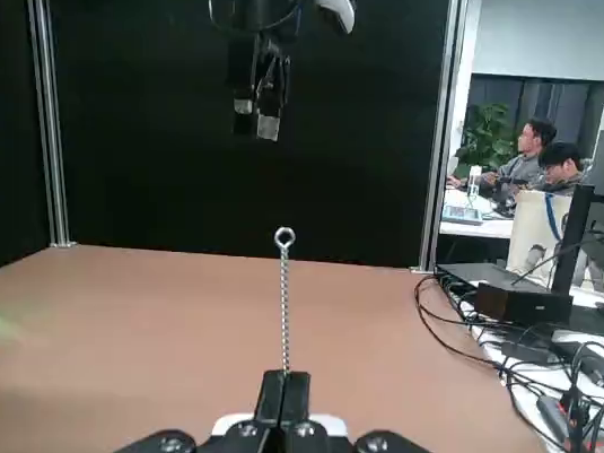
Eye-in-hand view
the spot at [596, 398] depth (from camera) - 72 cm.
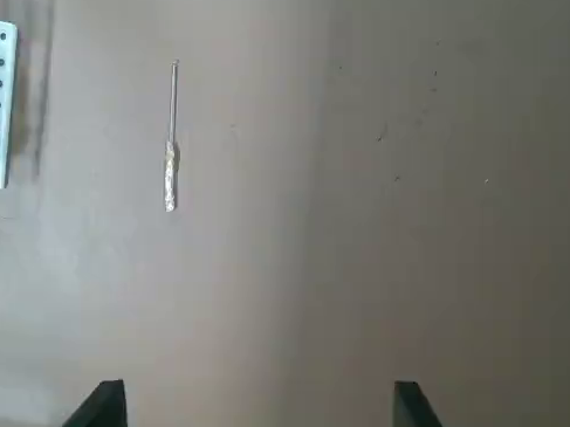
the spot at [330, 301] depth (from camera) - 61 cm.
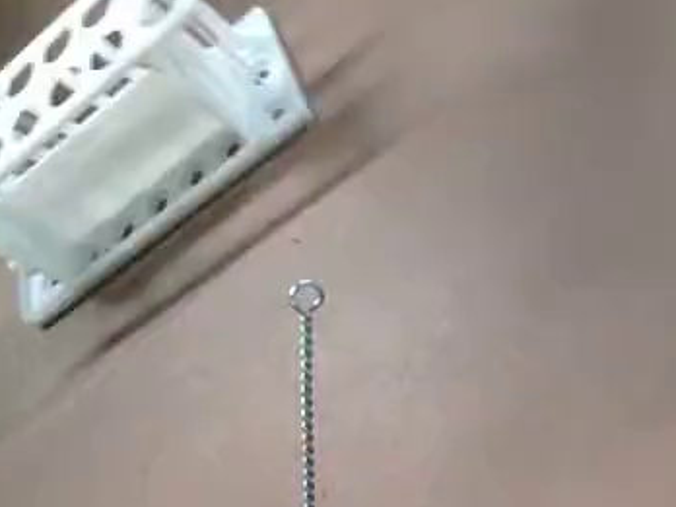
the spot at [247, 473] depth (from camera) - 34 cm.
